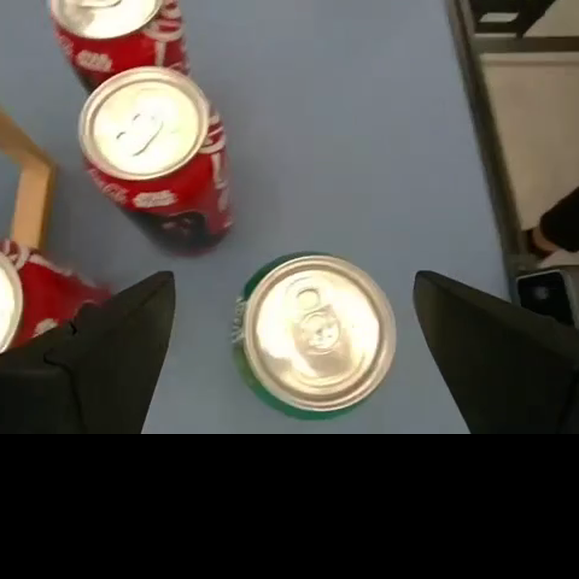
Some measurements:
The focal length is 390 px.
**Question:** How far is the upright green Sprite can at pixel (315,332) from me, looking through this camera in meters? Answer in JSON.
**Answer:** {"answer_m": 0.138}

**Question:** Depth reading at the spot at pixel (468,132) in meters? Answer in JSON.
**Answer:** {"answer_m": 0.319}

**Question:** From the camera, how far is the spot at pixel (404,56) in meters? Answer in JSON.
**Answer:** {"answer_m": 0.339}

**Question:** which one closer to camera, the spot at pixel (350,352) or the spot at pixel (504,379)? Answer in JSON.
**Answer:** {"answer": "spot at pixel (504,379)"}

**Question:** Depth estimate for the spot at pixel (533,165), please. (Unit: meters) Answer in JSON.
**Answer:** {"answer_m": 1.225}

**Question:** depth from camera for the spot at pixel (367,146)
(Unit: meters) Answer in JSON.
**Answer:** {"answer_m": 0.306}

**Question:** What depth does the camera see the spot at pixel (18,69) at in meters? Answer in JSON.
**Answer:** {"answer_m": 0.299}

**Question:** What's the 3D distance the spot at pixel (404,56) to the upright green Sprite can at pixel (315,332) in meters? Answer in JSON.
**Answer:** {"answer_m": 0.282}

